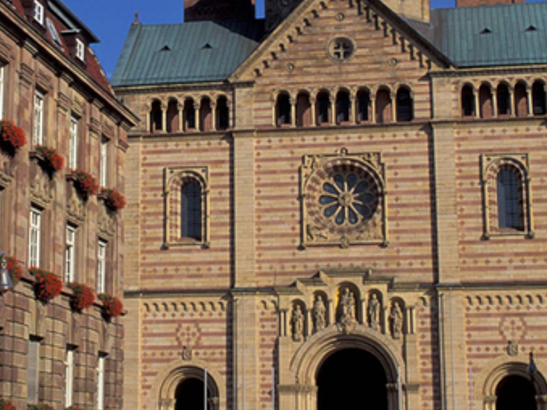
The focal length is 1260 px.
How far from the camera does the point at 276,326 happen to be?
6150 cm

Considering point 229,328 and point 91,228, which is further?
point 229,328

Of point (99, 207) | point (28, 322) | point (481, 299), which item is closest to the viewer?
point (28, 322)

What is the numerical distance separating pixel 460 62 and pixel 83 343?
30.5 meters

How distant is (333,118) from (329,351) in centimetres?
1153

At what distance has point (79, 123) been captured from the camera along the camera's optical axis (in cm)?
4112

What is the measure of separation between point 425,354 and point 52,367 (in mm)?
27022

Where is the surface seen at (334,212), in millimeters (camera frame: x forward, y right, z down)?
(62660, 3026, 357)

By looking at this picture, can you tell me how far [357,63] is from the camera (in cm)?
6360

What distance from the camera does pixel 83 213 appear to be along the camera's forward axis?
40.7m

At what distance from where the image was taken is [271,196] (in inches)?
2480

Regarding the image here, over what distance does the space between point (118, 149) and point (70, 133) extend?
5.33 m

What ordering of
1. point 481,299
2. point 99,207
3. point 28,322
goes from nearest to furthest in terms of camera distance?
1. point 28,322
2. point 99,207
3. point 481,299

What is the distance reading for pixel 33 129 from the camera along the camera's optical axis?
3675 centimetres

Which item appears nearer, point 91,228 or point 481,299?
point 91,228

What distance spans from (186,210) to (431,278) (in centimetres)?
1288

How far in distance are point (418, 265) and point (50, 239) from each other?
27426 mm

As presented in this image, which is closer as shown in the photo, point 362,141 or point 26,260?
point 26,260

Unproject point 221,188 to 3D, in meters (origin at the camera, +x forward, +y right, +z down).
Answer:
(63.29, -2.59, -0.85)

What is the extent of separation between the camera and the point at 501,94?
63.0 metres

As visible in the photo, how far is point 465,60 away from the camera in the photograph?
63.5 meters

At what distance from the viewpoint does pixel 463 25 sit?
66.4m

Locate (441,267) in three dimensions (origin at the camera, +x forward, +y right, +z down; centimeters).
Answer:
(6055, 797, 295)
